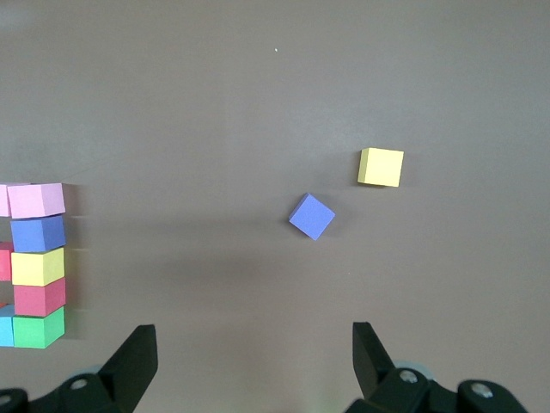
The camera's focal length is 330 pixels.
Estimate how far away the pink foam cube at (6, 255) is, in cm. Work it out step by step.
True span: about 7.6 cm
Endpoints: (6, 242), (6, 280)
Span in pixels = 280 - 242 = 38 px
Depth = focal length * true span / span in pixels = 330 * 7.6 / 38 = 66.0 cm
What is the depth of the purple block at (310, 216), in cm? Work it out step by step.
True span: about 6.4 cm
Endpoints: (297, 206), (326, 227)
Span in pixels = sqrt((326 - 297)^2 + (227 - 206)^2) = 36 px
Depth = focal length * true span / span in pixels = 330 * 6.4 / 36 = 58.7 cm
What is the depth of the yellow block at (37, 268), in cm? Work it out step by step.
True span: about 6.3 cm
Endpoints: (37, 253), (39, 286)
Span in pixels = sqrt((39 - 37)^2 + (286 - 253)^2) = 33 px
Depth = focal length * true span / span in pixels = 330 * 6.3 / 33 = 63.0 cm
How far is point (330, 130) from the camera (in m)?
0.630
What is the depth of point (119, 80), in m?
0.632
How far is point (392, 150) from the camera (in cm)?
63.1
